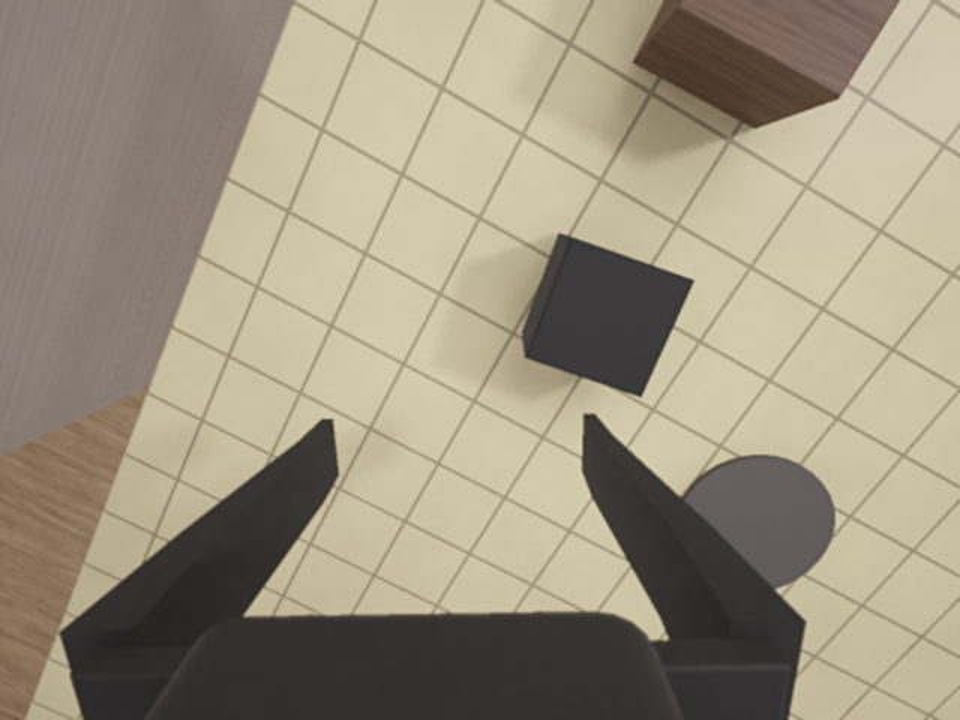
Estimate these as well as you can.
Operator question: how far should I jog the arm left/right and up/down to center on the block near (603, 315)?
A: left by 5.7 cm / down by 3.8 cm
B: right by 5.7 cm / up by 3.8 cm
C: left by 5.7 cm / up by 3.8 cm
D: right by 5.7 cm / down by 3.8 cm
B
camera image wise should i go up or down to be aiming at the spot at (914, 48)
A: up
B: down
A
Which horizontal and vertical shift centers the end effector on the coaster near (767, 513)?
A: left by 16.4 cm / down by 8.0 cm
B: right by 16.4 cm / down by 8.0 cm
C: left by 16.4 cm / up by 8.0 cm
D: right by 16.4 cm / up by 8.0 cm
B
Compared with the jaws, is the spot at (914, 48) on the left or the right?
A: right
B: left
A
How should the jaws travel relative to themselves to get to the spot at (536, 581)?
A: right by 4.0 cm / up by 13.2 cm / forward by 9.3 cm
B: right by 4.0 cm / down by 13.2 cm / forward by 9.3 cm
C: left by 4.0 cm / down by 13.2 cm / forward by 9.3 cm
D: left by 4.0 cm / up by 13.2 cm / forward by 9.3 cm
B
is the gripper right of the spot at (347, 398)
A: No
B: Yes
B
